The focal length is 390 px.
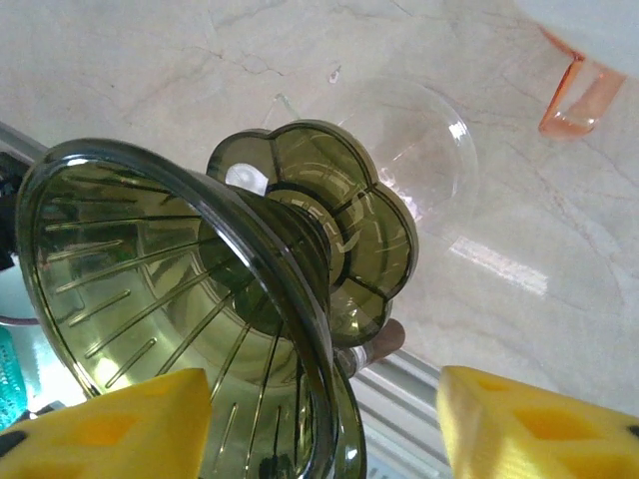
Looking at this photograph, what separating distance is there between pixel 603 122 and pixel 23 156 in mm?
529

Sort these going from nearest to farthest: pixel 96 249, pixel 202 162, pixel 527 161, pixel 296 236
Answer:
pixel 296 236
pixel 96 249
pixel 527 161
pixel 202 162

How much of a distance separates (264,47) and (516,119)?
161 mm

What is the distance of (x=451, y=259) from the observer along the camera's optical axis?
0.25m

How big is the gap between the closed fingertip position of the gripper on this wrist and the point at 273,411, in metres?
0.04

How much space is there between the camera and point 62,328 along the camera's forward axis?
0.12m

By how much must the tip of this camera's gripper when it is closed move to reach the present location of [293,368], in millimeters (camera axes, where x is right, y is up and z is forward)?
(-9, -9, 42)

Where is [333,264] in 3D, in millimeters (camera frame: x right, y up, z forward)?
(7, -9, 150)

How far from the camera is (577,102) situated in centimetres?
13.0

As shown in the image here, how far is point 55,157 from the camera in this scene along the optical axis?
9.0 cm

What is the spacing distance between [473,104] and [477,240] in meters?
0.08

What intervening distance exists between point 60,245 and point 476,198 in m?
0.21

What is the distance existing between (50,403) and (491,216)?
813 mm

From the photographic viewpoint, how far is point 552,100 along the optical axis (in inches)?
7.60

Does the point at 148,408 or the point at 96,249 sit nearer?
the point at 148,408

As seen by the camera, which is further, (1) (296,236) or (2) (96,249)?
(2) (96,249)

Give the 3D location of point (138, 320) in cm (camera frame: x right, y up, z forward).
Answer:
(-6.2, -2.8, 13.7)

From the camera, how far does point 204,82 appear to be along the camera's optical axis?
288mm

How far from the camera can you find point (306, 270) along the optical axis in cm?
8.3

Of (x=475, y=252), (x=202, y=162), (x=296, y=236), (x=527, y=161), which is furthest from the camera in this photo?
(x=202, y=162)

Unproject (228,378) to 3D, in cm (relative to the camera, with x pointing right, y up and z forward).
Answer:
(-3.1, -4.9, 14.0)

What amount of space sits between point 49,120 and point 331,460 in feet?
1.47

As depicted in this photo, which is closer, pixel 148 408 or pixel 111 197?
pixel 148 408

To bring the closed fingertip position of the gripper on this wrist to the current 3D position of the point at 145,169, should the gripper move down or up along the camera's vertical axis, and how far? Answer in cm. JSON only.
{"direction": "up", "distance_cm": 4.9}

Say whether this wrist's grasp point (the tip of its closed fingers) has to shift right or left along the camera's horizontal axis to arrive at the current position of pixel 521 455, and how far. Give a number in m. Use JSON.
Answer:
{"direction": "right", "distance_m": 0.029}

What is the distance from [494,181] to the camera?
0.22 m

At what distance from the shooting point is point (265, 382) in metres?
0.14
